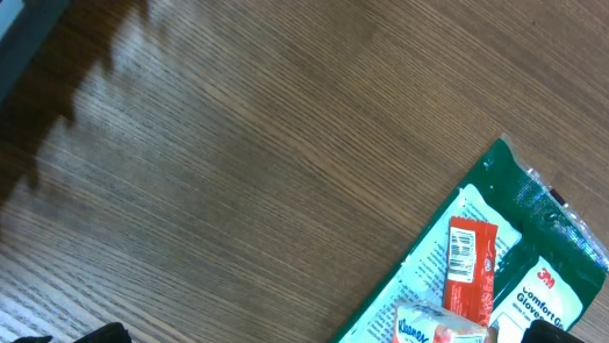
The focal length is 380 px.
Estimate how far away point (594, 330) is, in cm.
28.1
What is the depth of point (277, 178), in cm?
22.8
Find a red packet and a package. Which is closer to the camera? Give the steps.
Red packet: at (472, 251), depth ≈ 23.0 cm
Package: at (438, 338), depth ≈ 18.9 cm
Depths: 18.9 < 23.0
Closer to the camera: package
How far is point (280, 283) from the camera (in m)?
0.23
